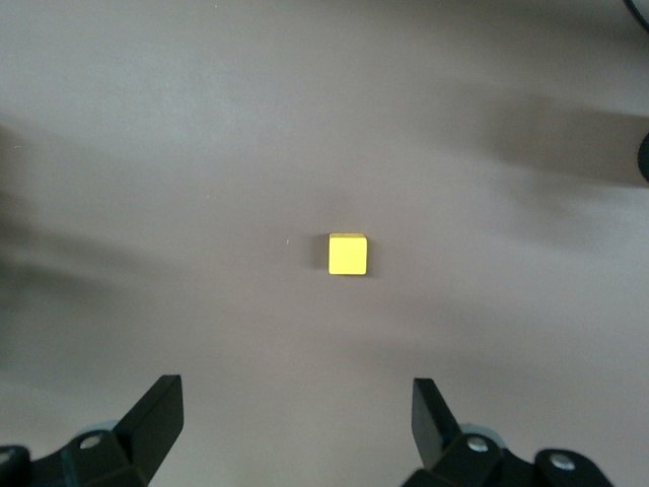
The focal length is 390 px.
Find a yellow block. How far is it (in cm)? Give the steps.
Position in the image: (349, 254)
Edge pixels: (348, 233), (348, 275)
Apparent size = 275 - 233 = 42 px
True size ≈ 5.5 cm
Depth = focal length * true size / apparent size = 390 * 5.5 / 42 = 51.1 cm
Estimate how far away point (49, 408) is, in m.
0.61
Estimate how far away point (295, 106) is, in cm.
54.4
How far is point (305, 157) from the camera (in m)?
0.55
